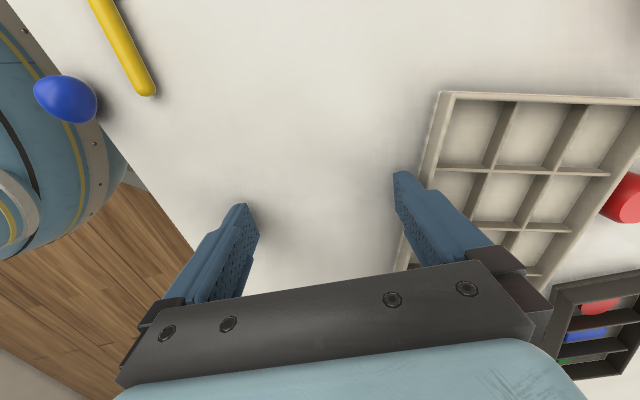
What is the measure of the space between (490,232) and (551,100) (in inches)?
3.49

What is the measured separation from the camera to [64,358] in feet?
5.399

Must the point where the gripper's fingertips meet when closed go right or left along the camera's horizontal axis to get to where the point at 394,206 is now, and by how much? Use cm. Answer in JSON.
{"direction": "right", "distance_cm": 5.0}

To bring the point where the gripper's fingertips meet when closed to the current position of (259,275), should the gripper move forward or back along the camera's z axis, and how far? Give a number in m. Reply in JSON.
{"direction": "forward", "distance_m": 0.036}

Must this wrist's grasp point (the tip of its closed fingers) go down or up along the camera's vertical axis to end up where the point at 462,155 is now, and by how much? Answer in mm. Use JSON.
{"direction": "up", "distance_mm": 30}

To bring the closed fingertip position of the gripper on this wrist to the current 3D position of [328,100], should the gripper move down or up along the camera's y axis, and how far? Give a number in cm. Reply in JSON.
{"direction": "up", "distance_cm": 5.9}

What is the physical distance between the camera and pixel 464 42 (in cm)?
11.4

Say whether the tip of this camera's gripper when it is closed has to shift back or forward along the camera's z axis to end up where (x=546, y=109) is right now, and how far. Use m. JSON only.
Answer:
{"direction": "back", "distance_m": 0.029}

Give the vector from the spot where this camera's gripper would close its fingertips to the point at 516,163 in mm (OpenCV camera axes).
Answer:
(117, -26, -14)

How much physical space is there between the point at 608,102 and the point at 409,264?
0.135 m

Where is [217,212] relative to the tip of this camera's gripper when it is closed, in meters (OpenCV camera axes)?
(-0.072, 0.005, 0.007)

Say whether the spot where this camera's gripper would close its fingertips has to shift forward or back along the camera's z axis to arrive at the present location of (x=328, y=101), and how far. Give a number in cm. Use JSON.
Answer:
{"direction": "back", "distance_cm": 2.6}

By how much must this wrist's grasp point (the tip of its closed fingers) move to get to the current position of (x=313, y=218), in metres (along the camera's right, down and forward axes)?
(-0.006, 0.009, 0.010)

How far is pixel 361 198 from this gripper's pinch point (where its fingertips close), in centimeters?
2.7

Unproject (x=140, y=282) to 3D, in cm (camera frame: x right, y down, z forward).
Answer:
(-100.0, 46.0, 128.7)

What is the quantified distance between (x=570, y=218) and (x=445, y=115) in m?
0.124

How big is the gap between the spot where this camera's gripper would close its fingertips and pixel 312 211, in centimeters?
1.0

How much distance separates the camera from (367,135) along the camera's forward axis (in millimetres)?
136

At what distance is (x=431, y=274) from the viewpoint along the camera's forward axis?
0.061 meters

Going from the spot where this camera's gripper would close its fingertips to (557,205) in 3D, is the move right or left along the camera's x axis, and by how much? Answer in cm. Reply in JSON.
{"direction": "right", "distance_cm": 15.6}
